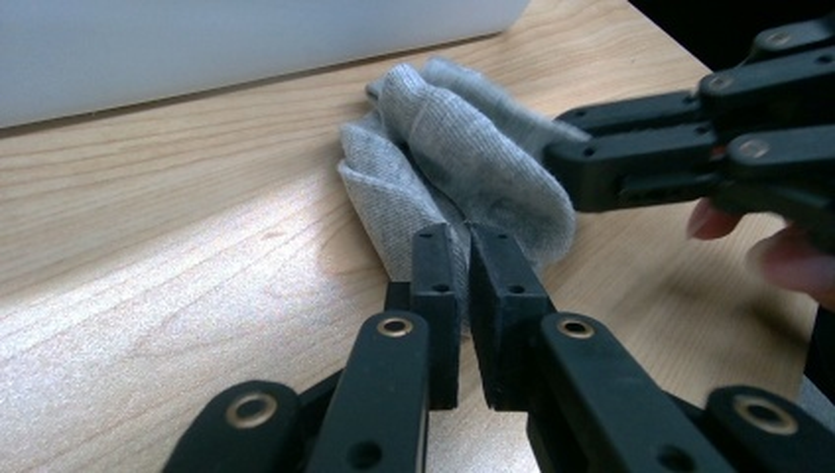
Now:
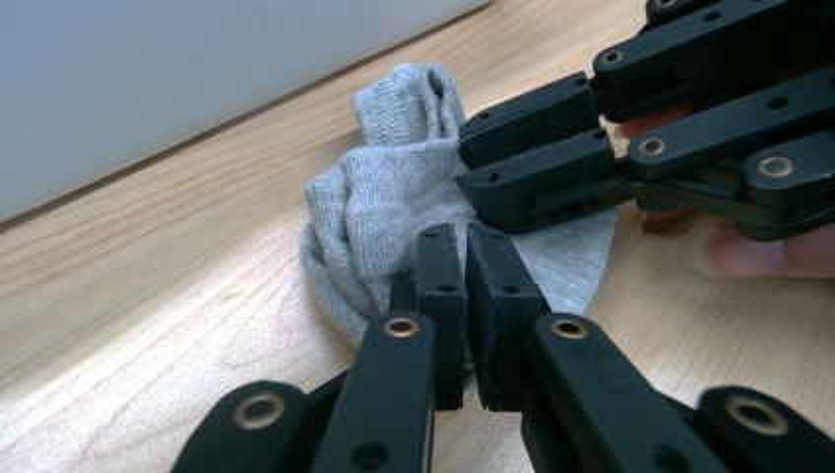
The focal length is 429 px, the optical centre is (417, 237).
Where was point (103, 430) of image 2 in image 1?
[153, 333]
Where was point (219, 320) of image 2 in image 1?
[264, 253]
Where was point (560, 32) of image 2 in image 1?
[554, 72]
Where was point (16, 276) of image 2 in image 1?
[61, 175]
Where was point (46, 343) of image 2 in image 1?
[93, 244]
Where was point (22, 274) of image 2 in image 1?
[67, 175]
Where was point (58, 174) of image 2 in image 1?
[119, 85]
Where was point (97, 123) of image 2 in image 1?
[172, 45]
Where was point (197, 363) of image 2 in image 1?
[243, 288]
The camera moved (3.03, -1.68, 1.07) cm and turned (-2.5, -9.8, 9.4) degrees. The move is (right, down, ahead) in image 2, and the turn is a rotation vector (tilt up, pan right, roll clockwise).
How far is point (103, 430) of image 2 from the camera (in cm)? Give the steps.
Same point in image 1: (153, 333)
Lens distortion: small
Without the rotation = (153, 333) rotated by (2.5, 9.8, -9.4) degrees = (263, 339)
Shift in x = 263 - 103 = 160 px
Pixels from centre = 263 - 417 = -154 px
Depth = (focal length · move right - pixels from centre · move ahead) / shift = (429 · 3.03 - (-154) · 1.07) / 160 = (1299.87 - (-164.78)) / 160 = 1464.65 / 160 = 9.2 cm
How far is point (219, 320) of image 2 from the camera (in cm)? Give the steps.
Same point in image 1: (264, 253)
Lens distortion: small
Without the rotation = (264, 253) rotated by (2.5, 9.8, -9.4) degrees = (345, 252)
Shift in x = 345 - 219 = 126 px
Pixels from centre = 345 - 417 = -72 px
Depth = (focal length · move right - pixels from centre · move ahead) / shift = (429 · 3.03 - (-72) · 1.07) / 126 = (1299.87 - (-77.04)) / 126 = 1376.91 / 126 = 10.9 cm
